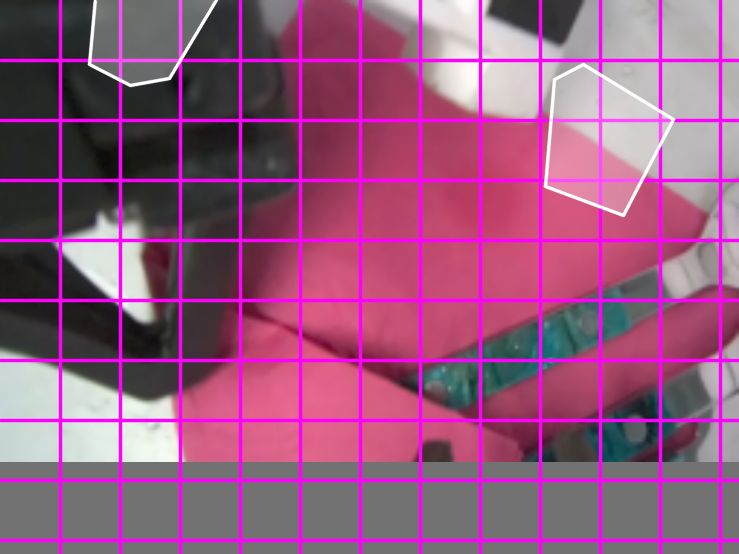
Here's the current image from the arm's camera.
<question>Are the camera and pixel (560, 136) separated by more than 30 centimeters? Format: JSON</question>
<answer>{"answer": false}</answer>
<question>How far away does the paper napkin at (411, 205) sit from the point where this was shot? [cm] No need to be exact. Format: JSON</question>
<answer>{"answer_cm": 15}</answer>
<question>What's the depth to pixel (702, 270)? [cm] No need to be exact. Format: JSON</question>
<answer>{"answer_cm": 14}</answer>
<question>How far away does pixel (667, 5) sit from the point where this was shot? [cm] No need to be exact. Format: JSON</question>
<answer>{"answer_cm": 16}</answer>
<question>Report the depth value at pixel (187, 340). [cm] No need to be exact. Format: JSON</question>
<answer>{"answer_cm": 13}</answer>
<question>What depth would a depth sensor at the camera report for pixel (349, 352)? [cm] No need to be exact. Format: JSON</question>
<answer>{"answer_cm": 15}</answer>
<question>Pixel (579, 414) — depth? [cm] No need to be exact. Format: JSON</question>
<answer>{"answer_cm": 14}</answer>
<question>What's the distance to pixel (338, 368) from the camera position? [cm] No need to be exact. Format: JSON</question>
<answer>{"answer_cm": 14}</answer>
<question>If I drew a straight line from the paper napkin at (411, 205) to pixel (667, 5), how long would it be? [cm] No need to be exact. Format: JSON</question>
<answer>{"answer_cm": 12}</answer>
